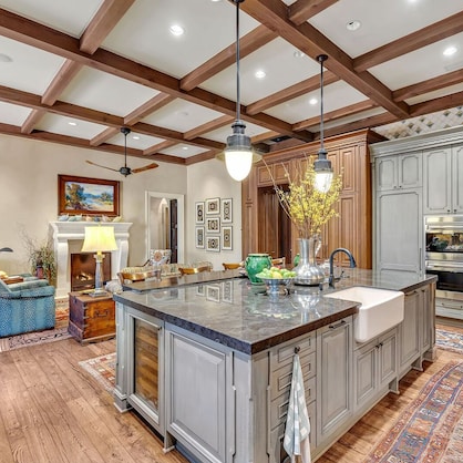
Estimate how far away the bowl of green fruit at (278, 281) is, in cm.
227.0
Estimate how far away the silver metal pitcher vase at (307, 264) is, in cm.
250.4
